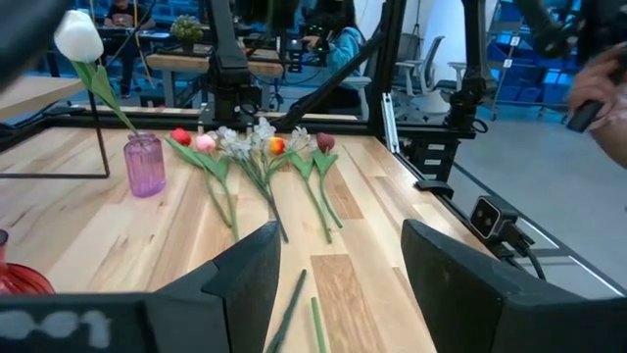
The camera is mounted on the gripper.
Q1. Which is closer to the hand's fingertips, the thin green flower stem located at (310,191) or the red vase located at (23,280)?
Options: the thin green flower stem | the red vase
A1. the red vase

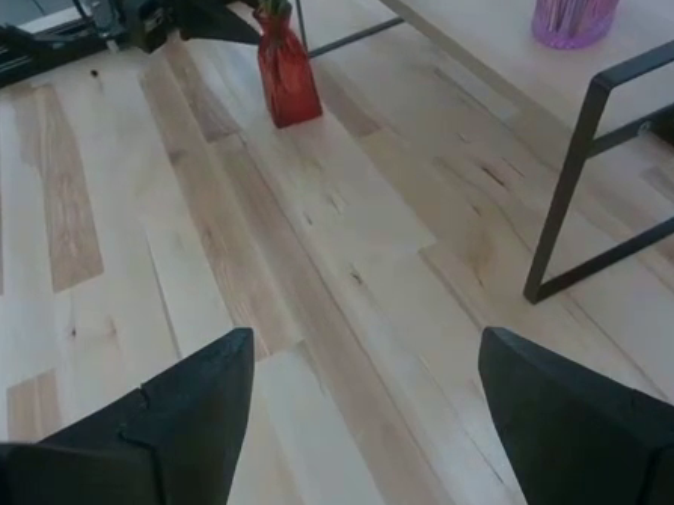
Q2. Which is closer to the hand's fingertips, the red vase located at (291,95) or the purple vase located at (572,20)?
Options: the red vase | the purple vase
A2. the purple vase

